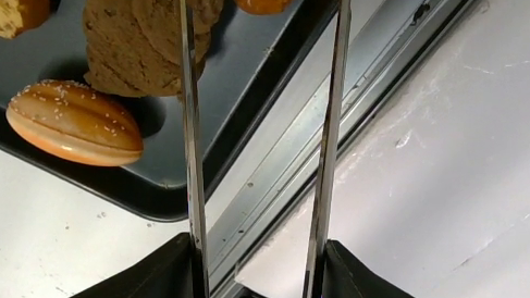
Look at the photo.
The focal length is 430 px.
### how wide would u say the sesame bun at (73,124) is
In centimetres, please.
4.6 cm wide.

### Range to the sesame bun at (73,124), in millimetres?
Estimated at 253 mm.

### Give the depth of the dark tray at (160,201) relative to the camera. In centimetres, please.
Around 32.8 cm.

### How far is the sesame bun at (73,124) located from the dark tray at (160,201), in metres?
It's about 0.094 m.

